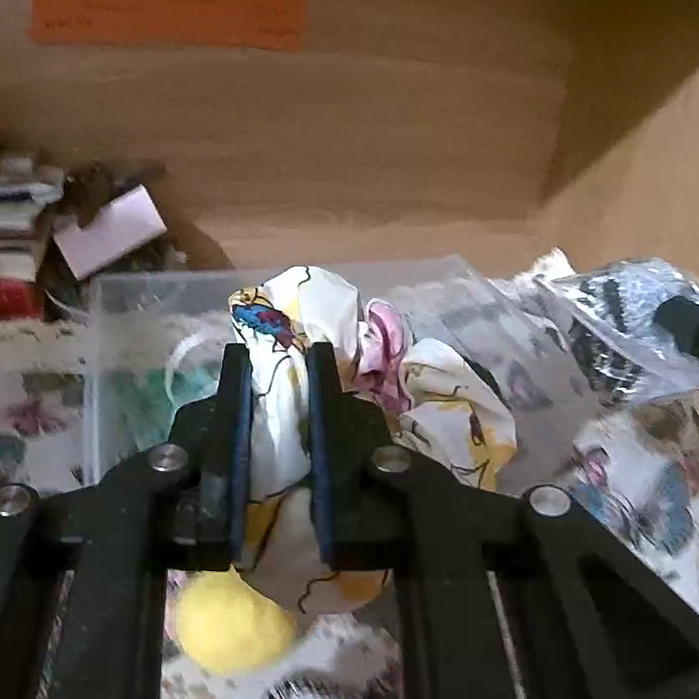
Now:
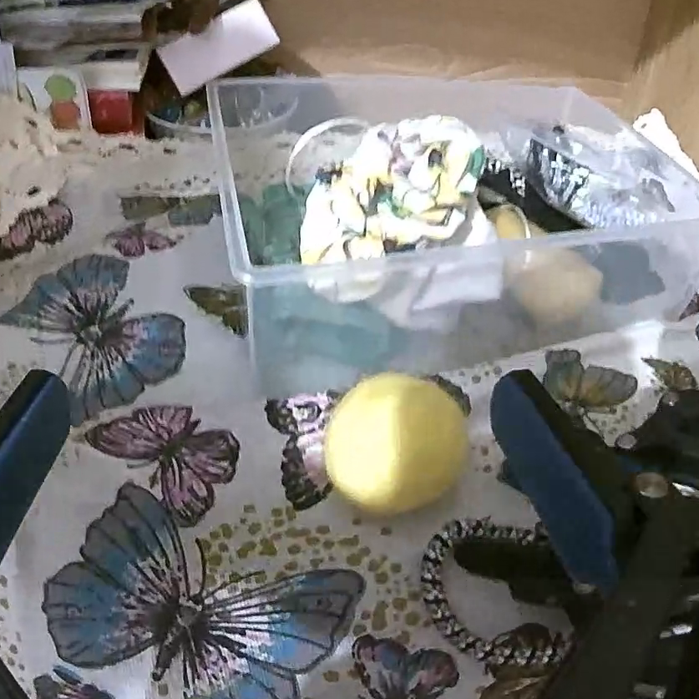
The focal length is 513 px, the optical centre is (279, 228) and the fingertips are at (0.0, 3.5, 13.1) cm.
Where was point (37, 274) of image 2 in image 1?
out of view
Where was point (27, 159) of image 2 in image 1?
out of view
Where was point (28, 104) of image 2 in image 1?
out of view
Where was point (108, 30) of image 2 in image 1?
[1, 232]
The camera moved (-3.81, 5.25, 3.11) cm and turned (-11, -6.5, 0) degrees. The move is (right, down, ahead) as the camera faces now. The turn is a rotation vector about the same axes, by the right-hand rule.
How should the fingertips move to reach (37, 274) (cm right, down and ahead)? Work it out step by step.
Same point in image 1: out of view, so can't triangulate
Depth by eye ≈ 24.0 cm
Right of the camera ≈ -12.3 cm
Down from the camera ≈ 2.3 cm
Offset = (right, down, depth) - fingertips = (-12.3, 2.3, 24.0) - (0.0, 3.5, 13.1) = (-12.3, -1.2, 10.9) cm
Would closing now pinch that exact spot? no
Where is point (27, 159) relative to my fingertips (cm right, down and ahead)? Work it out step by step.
Same point in image 1: out of view, so can't triangulate
Depth by eye ≈ 24.6 cm
Right of the camera ≈ -13.3 cm
Down from the camera ≈ -3.7 cm
Offset = (right, down, depth) - fingertips = (-13.3, -3.7, 24.6) - (0.0, 3.5, 13.1) = (-13.3, -7.2, 11.5) cm
Would closing now pinch that exact spot? no
